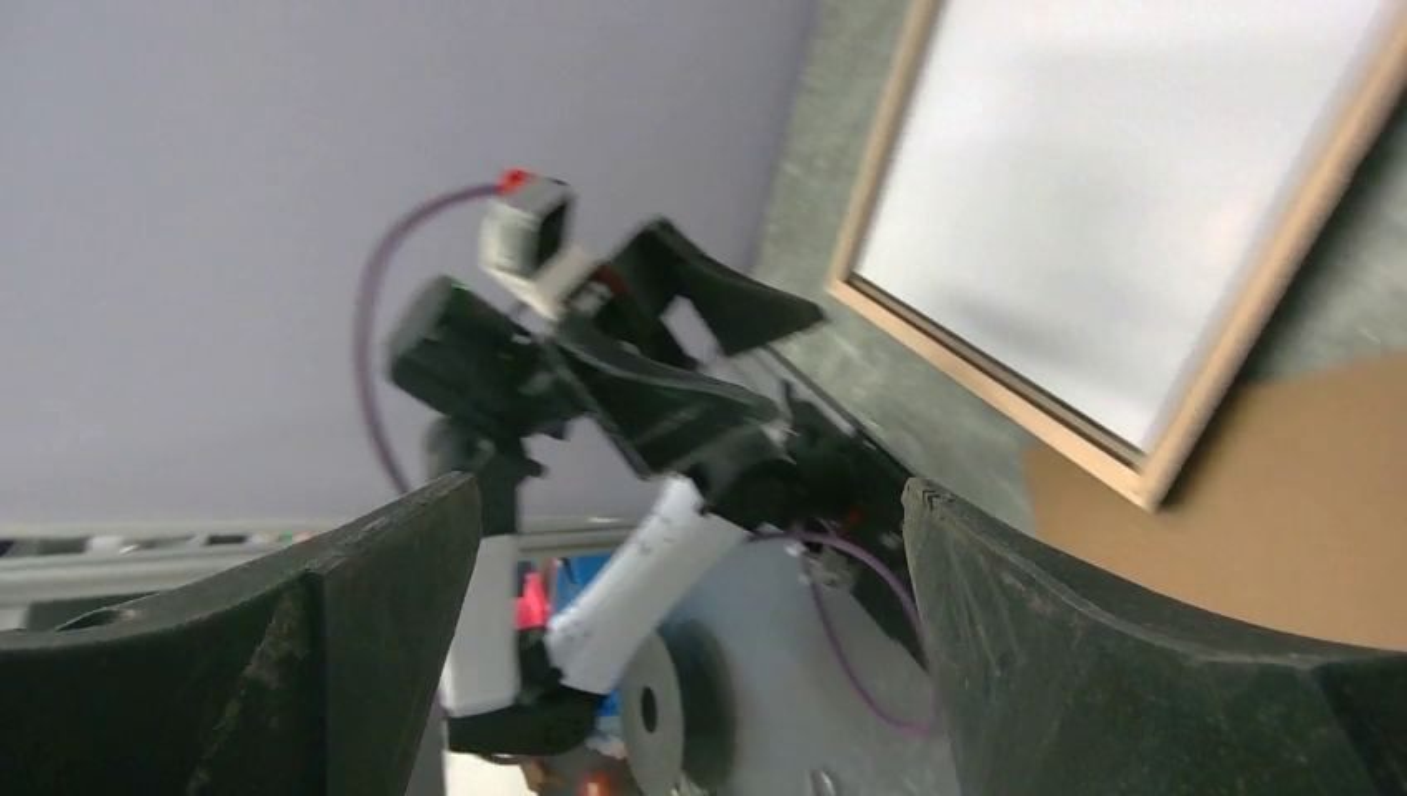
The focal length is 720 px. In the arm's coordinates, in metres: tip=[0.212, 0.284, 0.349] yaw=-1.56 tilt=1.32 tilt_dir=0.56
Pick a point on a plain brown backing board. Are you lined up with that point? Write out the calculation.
Plain brown backing board: at (1273, 546)
Going straight down, the gripper lands: right of the image
Error right in the image ≈ -0.061 m
Error up in the image ≈ -0.033 m
Image right, in the arm's axes = (cos(yaw), sin(yaw)) = (cos(-1.56), sin(-1.56)) = (0.011, -1.000)
Image up, in the arm's axes = (-sin(yaw), cos(yaw)) = (1.000, 0.011)
Move = error right × image right + error up × image up = -0.061 × (0.011, -1.000) + (-0.033) × (1.000, 0.011) = (-0.034, 0.061) m
Target = tip + move = (0.212, 0.284) + (-0.034, 0.061) = (0.178, 0.345) m
Distance to move = √((-0.034)² + 0.061²) = 0.070 m
Lined up (within 0.02 m)? 0.070 ≥ 0.02, so no
